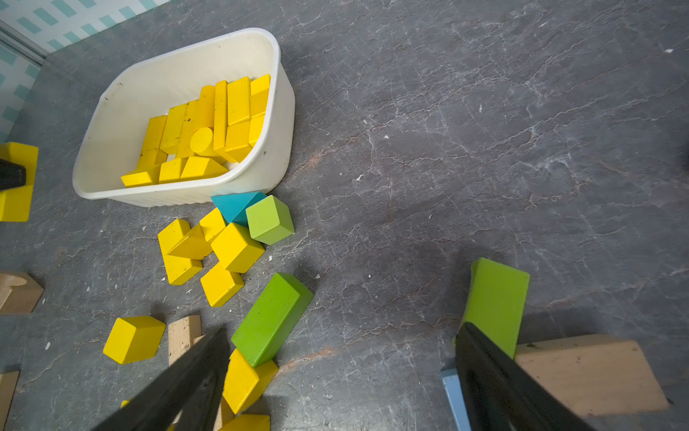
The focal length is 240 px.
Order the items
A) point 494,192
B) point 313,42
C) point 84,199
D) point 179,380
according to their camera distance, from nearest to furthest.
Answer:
point 179,380 → point 494,192 → point 313,42 → point 84,199

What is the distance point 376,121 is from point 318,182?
0.280 ft

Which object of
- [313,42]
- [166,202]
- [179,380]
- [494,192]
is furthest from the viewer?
[313,42]

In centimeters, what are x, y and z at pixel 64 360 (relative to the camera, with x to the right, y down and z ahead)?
(-30.9, 16.0, 27.2)

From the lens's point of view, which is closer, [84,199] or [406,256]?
[406,256]

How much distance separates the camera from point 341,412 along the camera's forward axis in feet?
0.595

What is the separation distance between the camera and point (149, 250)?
28.6 cm

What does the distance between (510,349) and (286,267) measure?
17.6 centimetres

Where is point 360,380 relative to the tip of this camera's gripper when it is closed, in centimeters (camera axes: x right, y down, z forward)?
(1.6, 7.2, 8.9)

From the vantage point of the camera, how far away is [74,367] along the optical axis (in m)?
0.265

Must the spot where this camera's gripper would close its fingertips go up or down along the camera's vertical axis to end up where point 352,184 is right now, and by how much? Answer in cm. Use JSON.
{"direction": "up", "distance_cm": 7.2}

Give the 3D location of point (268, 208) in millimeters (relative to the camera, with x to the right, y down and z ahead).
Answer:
(-64, 0, 218)

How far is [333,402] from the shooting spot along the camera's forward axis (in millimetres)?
185

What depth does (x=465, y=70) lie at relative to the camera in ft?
0.786

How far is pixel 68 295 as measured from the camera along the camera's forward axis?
0.988 ft

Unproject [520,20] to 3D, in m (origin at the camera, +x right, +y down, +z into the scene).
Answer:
(0.182, -0.174, 0.239)

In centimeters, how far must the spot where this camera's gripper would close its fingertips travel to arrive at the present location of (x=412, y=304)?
11.2

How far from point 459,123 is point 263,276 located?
0.229m

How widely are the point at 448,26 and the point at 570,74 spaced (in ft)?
0.407

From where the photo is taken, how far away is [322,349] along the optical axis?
7.84 inches

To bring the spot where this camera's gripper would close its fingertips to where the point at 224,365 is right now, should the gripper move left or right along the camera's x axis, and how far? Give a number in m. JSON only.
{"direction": "left", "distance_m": 0.044}

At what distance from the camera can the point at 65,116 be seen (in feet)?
1.499

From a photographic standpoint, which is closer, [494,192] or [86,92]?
[494,192]

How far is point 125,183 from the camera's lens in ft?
0.885

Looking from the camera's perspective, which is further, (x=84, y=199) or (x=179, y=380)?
(x=84, y=199)

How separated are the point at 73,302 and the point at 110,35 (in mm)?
525

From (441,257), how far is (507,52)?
198mm
